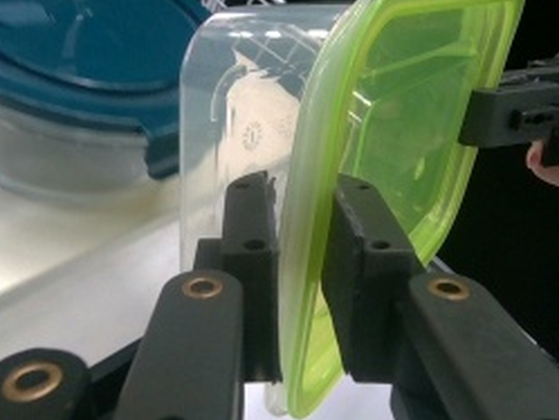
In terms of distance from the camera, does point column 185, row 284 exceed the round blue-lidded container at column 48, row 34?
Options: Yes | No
No
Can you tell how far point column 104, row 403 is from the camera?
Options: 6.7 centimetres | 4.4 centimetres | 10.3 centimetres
6.7 centimetres
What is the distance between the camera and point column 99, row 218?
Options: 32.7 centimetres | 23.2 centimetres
23.2 centimetres
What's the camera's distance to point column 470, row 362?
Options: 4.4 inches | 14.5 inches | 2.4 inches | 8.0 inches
2.4 inches
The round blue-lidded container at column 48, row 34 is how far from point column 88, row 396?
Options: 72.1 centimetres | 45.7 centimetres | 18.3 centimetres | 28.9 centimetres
18.3 centimetres
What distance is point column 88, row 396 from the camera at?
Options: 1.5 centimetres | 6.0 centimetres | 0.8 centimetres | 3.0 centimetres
6.0 centimetres
